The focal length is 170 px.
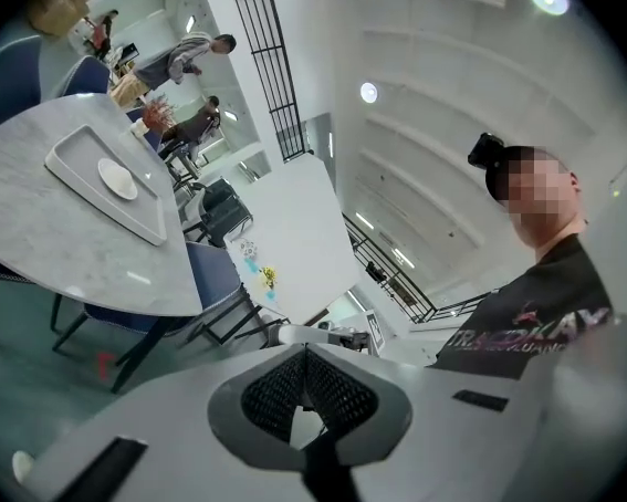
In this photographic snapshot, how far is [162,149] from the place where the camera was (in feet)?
5.755

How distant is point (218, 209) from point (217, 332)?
262.4 centimetres

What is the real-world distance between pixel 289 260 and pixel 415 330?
305.8 centimetres

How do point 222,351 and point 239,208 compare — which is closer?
point 222,351

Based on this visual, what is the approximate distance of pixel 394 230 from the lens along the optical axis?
5.866 m

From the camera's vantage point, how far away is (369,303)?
360.1 centimetres

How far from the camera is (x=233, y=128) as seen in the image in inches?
156.06

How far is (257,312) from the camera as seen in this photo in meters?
1.446

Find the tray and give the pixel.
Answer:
[152,231]

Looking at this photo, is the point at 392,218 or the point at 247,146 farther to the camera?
the point at 392,218

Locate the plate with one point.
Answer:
(118, 179)

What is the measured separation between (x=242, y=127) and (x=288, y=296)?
175.28 inches

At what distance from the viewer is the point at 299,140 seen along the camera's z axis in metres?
4.380

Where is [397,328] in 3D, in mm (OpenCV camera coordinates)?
(1917, 1736, 3363)

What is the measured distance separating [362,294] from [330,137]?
4.875 m

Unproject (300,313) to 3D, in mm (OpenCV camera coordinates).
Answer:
(-220, 1069, 2733)

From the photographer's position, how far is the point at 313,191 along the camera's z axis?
152.76 inches

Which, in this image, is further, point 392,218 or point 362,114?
point 392,218

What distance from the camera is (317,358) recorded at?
8.9 centimetres
